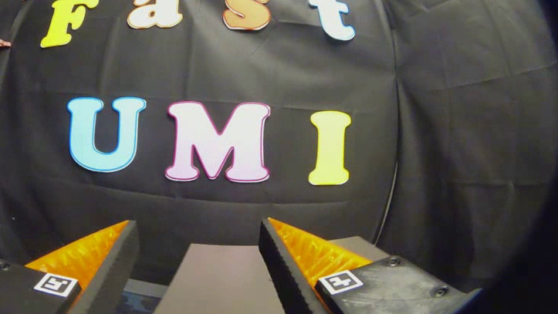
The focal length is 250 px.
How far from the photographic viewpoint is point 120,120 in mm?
763

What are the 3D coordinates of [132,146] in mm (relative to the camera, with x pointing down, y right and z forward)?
(-29, -507, 777)

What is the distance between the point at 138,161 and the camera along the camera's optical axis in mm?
784

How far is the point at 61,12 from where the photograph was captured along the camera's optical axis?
66.6 centimetres

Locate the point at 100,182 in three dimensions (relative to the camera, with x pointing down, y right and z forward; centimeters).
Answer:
(13.2, -62.7, 74.8)

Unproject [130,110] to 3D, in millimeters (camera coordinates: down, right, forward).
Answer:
(-182, -525, 772)

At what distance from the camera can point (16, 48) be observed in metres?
0.600

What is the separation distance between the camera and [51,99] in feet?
2.239

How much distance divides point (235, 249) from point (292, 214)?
0.424 m

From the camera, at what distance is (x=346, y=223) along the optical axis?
95.2 centimetres

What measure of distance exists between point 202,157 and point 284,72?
0.467 metres

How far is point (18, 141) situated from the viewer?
63.8cm

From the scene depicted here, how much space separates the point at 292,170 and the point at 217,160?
0.878 feet

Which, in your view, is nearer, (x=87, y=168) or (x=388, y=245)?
(x=87, y=168)

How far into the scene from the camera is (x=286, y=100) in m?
0.901

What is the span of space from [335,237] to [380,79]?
74.0 centimetres

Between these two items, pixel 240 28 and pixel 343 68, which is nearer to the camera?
pixel 240 28

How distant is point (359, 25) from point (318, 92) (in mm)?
462

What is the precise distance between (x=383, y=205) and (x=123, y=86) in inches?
46.11

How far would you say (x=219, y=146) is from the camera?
2.792 ft
